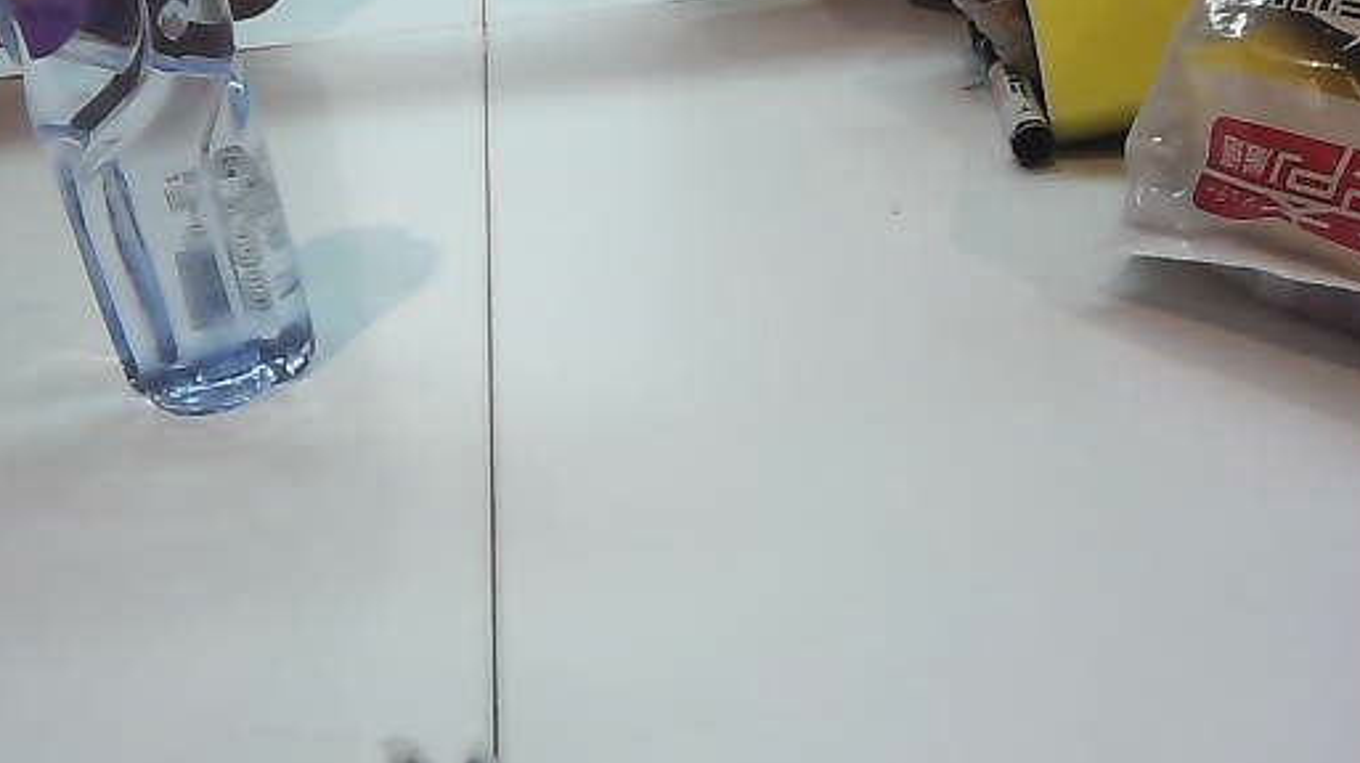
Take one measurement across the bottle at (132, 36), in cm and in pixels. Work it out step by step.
True size: about 5.6 cm
Endpoints: (22, 66), (229, 10)
Size in the image = sqrt((229 - 22)^2 + (66 - 10)^2) = 214 px
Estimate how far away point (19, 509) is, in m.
0.352
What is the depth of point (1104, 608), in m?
0.281
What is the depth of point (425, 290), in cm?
43.5
